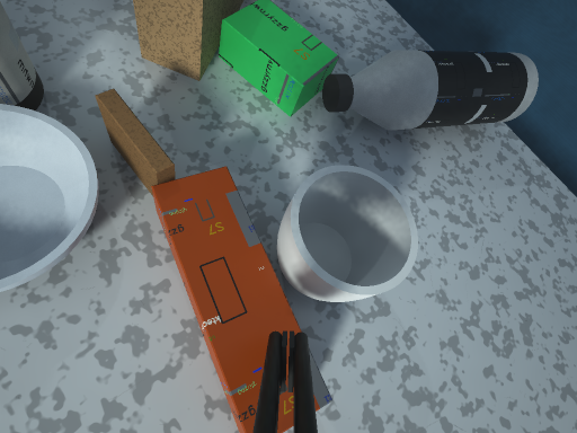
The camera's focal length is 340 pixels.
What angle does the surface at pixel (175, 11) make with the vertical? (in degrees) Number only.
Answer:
0
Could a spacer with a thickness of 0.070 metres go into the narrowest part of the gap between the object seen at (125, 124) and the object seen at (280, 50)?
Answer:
yep
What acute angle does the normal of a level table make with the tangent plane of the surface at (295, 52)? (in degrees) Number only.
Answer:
90
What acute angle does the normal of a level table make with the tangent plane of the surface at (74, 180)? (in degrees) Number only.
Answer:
46
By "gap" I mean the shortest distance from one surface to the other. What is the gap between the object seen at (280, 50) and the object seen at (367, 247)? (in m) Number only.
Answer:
0.093
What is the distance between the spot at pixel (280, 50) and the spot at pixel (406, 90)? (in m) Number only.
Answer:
0.108
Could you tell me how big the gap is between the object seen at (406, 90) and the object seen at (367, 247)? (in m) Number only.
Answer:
0.081
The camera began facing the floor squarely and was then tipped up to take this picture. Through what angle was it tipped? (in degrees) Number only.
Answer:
28
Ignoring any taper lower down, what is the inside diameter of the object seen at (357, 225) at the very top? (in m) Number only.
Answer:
0.070
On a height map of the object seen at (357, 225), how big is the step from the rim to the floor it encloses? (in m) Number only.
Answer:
0.064
